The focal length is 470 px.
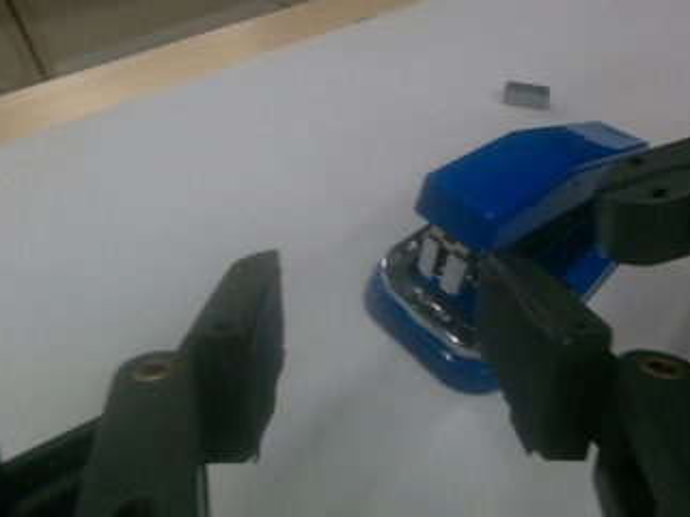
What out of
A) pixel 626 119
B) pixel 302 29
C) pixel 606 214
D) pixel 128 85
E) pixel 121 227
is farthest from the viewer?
pixel 302 29

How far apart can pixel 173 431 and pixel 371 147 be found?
0.637 feet

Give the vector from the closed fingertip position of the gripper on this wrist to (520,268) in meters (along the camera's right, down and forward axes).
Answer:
(0.026, -0.006, -0.024)

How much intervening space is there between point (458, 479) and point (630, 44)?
0.326 m

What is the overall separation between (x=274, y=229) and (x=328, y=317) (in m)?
0.050

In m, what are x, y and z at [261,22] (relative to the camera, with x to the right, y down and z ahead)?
(-0.069, -0.196, 0.385)

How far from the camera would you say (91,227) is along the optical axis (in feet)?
0.631

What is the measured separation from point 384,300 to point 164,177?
123 millimetres

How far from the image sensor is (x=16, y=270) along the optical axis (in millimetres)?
176

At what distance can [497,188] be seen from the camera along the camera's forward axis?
0.124 metres

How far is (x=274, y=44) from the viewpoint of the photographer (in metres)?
0.360

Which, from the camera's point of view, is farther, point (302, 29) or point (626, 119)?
point (302, 29)

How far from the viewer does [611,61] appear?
0.994 feet

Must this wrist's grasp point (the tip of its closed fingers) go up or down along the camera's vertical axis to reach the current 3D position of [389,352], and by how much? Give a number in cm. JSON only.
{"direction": "down", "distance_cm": 2.4}

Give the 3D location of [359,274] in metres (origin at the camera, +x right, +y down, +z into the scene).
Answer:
(0.005, 0.006, 0.179)

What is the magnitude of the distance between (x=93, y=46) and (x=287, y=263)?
136.7 centimetres

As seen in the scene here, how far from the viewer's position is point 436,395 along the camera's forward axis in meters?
0.147

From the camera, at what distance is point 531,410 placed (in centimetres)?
7.6

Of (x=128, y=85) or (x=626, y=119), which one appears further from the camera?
(x=128, y=85)

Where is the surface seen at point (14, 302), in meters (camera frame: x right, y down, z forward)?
(-0.120, 0.016, 0.166)

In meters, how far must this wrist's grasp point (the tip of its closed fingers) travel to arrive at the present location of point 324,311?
0.057

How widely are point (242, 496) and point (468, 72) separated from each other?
0.866 feet

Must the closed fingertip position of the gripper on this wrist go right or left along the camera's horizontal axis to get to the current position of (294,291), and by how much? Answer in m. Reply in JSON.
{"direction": "left", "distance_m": 0.026}

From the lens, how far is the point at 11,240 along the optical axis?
186mm

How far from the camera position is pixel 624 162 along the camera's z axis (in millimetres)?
117

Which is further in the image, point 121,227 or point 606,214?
point 121,227

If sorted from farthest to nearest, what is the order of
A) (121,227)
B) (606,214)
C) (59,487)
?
(121,227)
(606,214)
(59,487)
